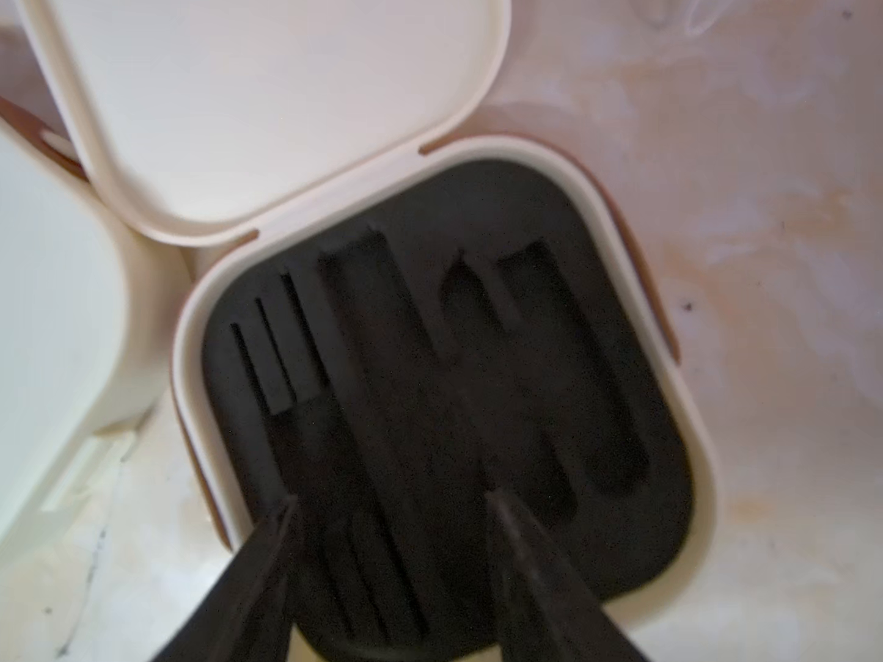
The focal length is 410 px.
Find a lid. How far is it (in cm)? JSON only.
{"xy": [245, 63], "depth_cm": 11.1}
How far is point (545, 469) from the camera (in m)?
0.10
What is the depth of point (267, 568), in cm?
7.9
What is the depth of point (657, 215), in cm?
11.2
